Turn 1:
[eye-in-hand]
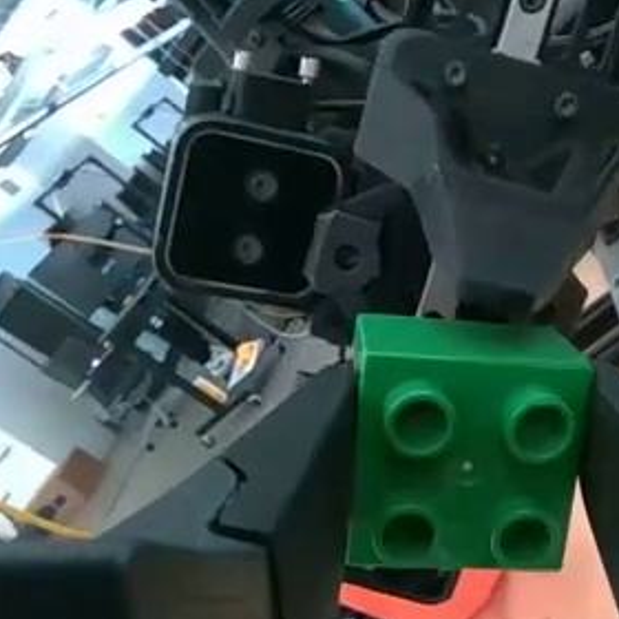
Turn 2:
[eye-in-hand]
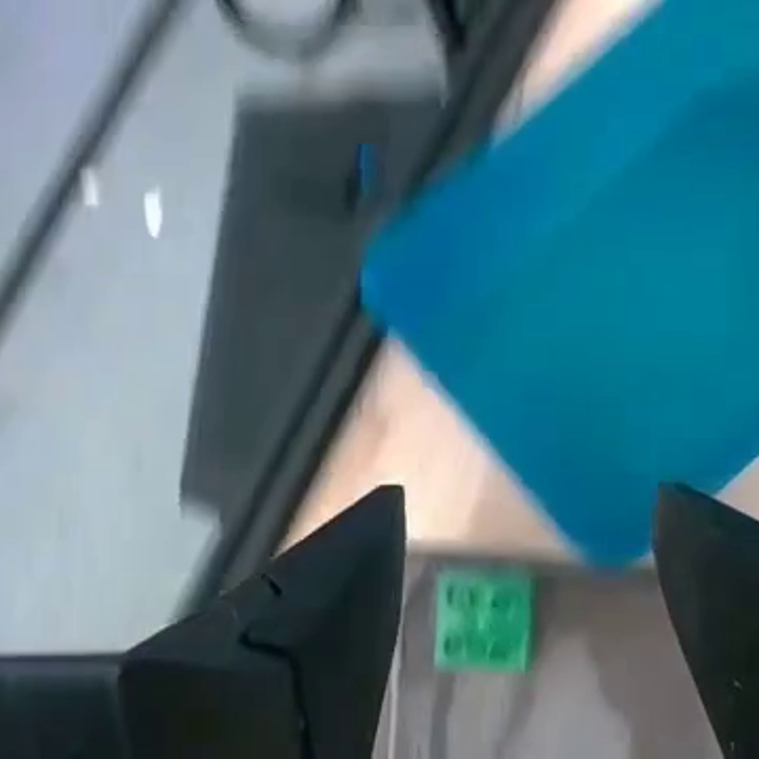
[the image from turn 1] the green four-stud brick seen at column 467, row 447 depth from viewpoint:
9.4 centimetres
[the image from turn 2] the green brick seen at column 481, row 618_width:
3.3 centimetres
